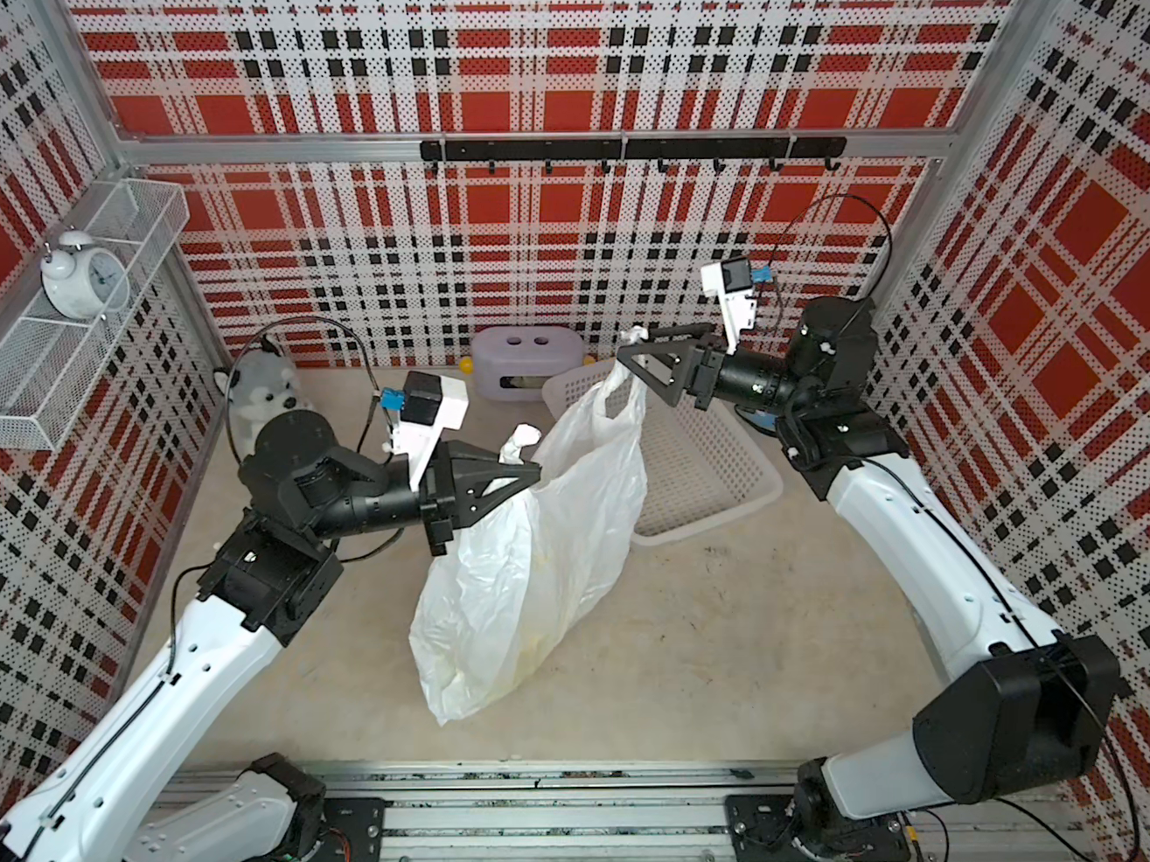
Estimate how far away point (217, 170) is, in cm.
95.3
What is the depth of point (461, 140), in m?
0.91
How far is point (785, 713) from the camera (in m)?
0.85
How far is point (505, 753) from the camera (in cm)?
80.8
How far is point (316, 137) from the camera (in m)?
0.92
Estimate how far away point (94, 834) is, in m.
0.39
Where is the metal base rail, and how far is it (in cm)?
(530, 851), 74.3 cm
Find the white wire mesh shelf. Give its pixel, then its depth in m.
(27, 395), 0.692 m
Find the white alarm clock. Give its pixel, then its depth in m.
(84, 281), 0.708 m
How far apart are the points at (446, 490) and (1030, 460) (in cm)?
78.5
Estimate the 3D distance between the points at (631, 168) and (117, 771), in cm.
93.8
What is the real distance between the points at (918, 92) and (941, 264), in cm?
25.5
